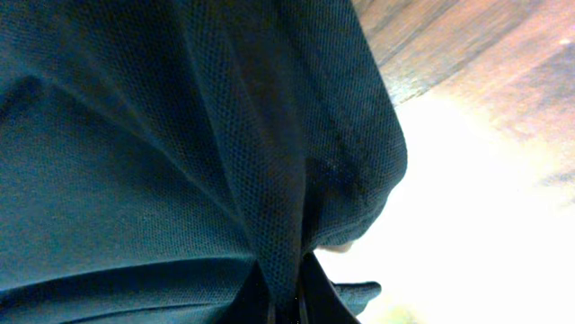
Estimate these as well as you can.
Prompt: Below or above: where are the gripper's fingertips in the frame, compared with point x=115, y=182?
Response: The gripper's fingertips appear below point x=115, y=182 in the frame.

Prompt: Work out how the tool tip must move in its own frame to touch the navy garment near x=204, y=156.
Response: Move 0.028 m to the left, 0.031 m up and 0.020 m forward.

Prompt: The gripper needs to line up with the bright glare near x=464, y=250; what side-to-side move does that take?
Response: Best guess: 0.080 m to the right.

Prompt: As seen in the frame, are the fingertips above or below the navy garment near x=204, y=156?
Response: The fingertips appear below the navy garment near x=204, y=156 in the frame.

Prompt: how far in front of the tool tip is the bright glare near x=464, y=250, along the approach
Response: 0.030 m forward.

